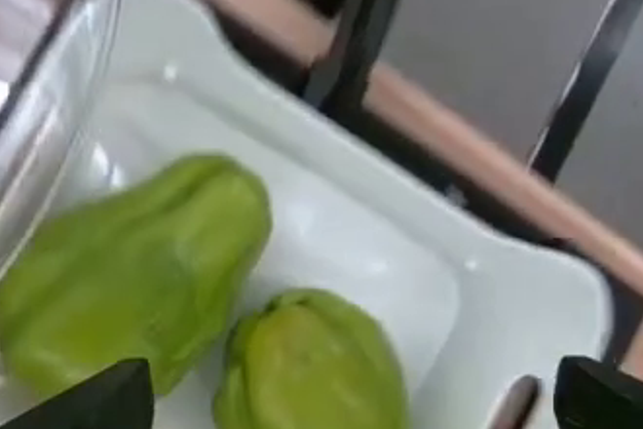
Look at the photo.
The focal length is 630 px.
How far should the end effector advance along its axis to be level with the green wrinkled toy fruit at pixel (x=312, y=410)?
87 millimetres
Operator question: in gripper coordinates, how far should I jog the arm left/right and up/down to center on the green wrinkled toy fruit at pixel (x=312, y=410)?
left 5 millimetres, down 59 millimetres
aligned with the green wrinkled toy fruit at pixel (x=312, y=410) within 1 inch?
no
